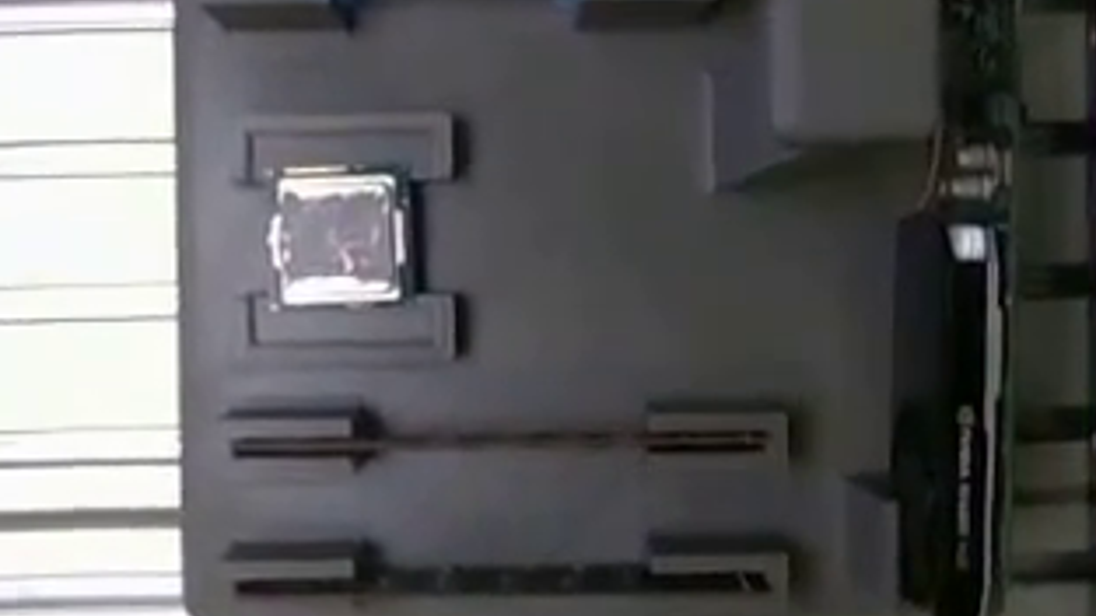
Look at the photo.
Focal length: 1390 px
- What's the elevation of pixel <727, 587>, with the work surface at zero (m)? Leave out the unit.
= 0.021
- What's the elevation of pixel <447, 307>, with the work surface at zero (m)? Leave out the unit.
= 0.017
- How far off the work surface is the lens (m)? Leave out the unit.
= 0.377
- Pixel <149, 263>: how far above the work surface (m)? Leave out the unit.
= 0.000
